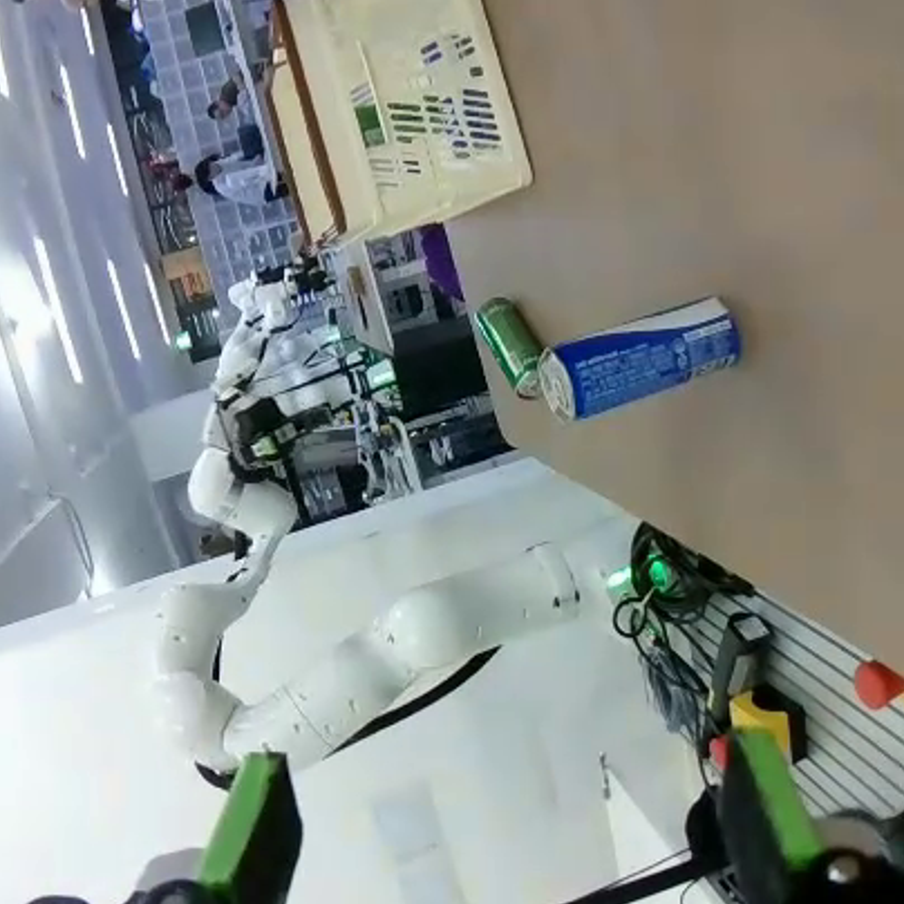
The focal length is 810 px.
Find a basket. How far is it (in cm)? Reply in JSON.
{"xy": [403, 90], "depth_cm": 71.6}
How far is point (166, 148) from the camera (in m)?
6.928
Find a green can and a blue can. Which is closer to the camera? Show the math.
Green can: at (509, 347), depth: about 91.4 cm
Blue can: at (647, 361), depth: about 50.4 cm
Depths: 50.4 < 91.4
Answer: blue can
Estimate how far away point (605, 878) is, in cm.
243.6
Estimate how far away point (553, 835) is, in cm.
234.3
